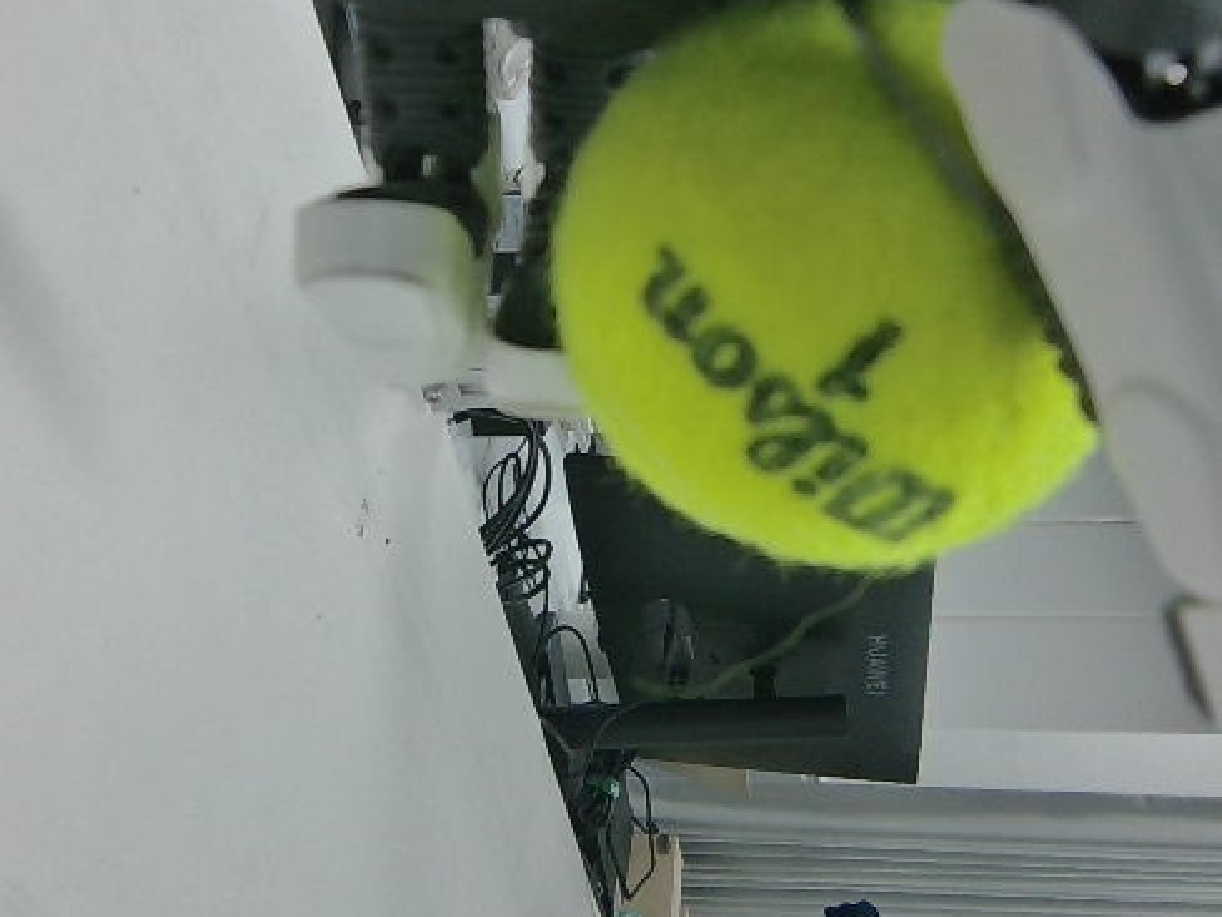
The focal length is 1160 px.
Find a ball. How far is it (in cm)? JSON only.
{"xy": [810, 349], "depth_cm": 9.5}
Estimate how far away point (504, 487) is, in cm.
90.7
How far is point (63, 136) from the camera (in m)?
0.347
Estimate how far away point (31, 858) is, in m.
0.329
